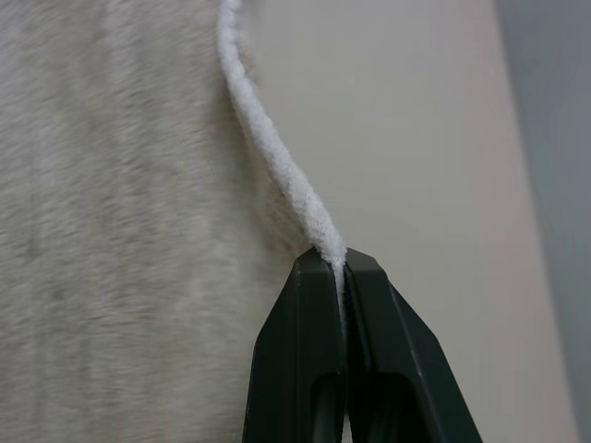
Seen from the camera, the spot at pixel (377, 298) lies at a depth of 3 inches.
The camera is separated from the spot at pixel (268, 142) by 4 inches.
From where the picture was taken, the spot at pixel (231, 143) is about 4 inches away.
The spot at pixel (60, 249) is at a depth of 4 inches.
